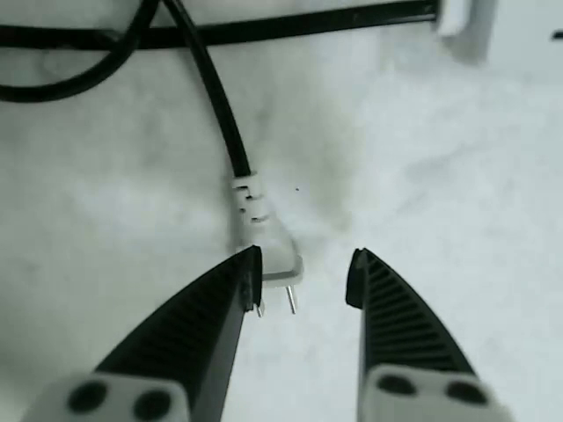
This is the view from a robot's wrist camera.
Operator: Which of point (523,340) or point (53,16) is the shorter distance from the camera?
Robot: point (53,16)
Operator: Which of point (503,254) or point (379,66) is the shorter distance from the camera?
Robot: point (379,66)
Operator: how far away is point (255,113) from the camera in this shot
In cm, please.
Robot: 11.9
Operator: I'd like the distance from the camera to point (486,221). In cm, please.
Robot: 13.3
